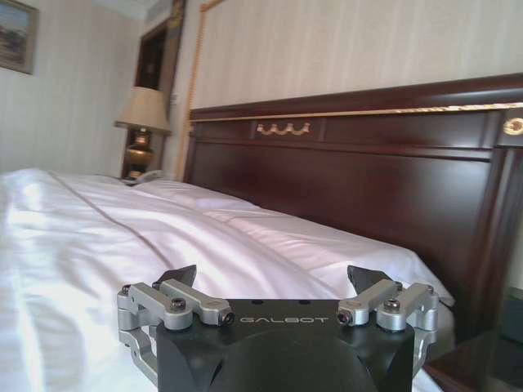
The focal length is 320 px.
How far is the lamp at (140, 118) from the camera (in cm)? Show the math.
Physical size ~ 55.4 cm
Opposite edges: (133, 88), (151, 159)
Size in pixels = sqrt((151 - 133)**2 + (159 - 88)**2) = 73 px
Depth = focal length * physical size / size in pixels = 320 * 55.4 / 73 = 242.8 cm
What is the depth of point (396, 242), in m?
1.025
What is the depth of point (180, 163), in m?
2.394
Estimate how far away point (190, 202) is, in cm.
138.2
